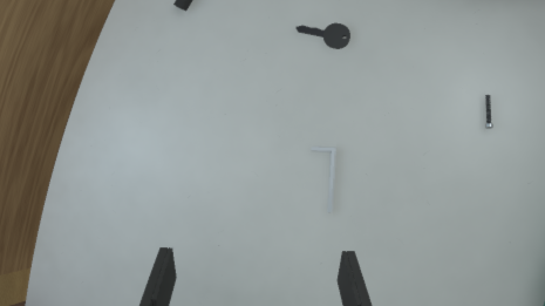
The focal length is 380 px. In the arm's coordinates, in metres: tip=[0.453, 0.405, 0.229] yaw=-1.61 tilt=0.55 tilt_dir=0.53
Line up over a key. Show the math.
Key: pixel (329, 34)
Where the gripper would land: (331, 214)
Error right in the picture ≈ -0.002 m
Error up in the picture ≈ 0.169 m
Picture right, in the arm's axes = (cos(yaw), sin(yaw)) = (cos(-1.61), sin(-1.61)) = (-0.039, -0.999)
Picture up, in the arm's axes = (-sin(yaw), cos(yaw)) = (0.999, -0.039)
Move = error right · picture right + error up · picture up = -0.002 · (-0.039, -0.999) + 0.169 · (0.999, -0.039) = (0.169, -0.005) m
Target = tip + move = (0.453, 0.405) + (0.169, -0.005) = (0.622, 0.400) m
Length of the move = √(0.169² + (-0.005)²) = 0.169 m
Lined up before moving (within 0.02 m)? 0.169 ≥ 0.02, so no
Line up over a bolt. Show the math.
Bolt: pixel (488, 113)
Where the gripper would land: (331, 214)
Error right in the picture ≈ 0.143 m
Error up in the picture ≈ 0.095 m
Picture right, in the arm's axes = (cos(yaw), sin(yaw)) = (cos(-1.61), sin(-1.61)) = (-0.039, -0.999)
Picture up, in the arm's axes = (-sin(yaw), cos(yaw)) = (0.999, -0.039)
Move = error right · picture right + error up · picture up = 0.143 · (-0.039, -0.999) + 0.095 · (0.999, -0.039) = (0.089, -0.147) m
Target = tip + move = (0.453, 0.405) + (0.089, -0.147) = (0.542, 0.258) m
Length of the move = √(0.089² + (-0.147)²) = 0.172 m
Lined up before moving (within 0.02 m)? 0.172 ≥ 0.02, so no
